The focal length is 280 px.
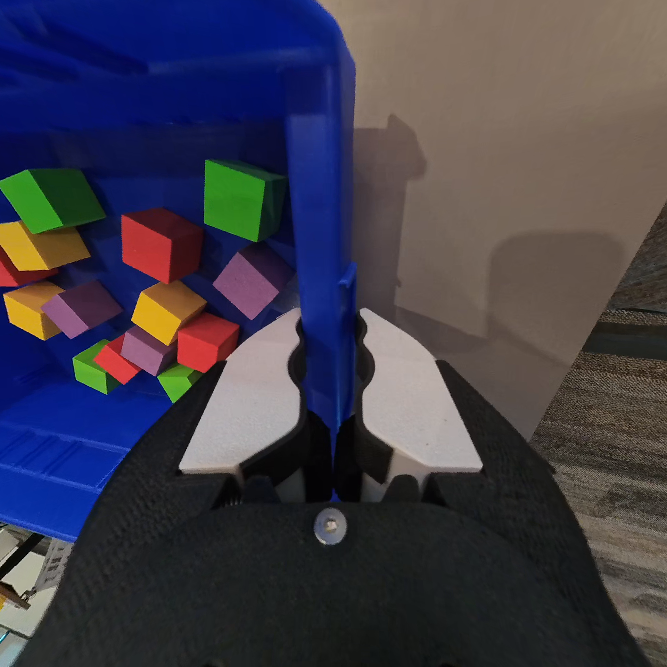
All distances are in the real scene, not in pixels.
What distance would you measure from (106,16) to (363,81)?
8.2cm

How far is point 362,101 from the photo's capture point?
0.362 ft

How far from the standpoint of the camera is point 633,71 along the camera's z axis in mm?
90

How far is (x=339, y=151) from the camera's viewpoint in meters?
0.080

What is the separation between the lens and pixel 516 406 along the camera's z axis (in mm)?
161

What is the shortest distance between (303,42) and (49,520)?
253 millimetres

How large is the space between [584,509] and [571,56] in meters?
1.725

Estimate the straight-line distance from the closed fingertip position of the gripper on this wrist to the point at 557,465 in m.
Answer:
1.425

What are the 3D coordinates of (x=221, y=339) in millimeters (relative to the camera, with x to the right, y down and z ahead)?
(-66, 4, 164)

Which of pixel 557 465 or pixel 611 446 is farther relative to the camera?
pixel 557 465

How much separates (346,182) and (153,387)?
22.9cm

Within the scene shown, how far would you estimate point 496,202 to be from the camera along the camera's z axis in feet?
0.385

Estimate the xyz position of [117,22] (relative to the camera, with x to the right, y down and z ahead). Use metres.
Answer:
(-0.048, -0.070, 0.063)

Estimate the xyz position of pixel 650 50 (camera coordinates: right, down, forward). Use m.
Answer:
(0.099, -0.089, 0.088)

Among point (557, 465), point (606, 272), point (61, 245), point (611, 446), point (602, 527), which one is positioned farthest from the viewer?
point (602, 527)

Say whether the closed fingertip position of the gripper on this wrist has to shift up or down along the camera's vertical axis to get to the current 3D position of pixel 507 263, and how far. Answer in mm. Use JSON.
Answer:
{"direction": "up", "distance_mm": 22}

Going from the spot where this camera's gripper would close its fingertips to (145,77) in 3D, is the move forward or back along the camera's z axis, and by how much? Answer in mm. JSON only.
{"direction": "back", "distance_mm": 57}

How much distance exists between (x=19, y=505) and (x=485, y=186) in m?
0.303

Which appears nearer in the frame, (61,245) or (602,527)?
(61,245)

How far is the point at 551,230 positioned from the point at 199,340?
0.181m

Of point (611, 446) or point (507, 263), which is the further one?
point (611, 446)

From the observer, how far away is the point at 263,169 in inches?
4.91

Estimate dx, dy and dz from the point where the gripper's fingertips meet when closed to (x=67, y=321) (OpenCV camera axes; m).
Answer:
(-0.166, 0.002, 0.032)

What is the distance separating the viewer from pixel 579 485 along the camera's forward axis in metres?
1.143

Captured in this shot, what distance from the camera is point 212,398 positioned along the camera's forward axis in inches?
3.15

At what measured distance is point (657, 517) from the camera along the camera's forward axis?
44.66 inches

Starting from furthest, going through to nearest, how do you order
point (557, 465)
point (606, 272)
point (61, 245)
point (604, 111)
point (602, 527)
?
1. point (602, 527)
2. point (557, 465)
3. point (61, 245)
4. point (606, 272)
5. point (604, 111)
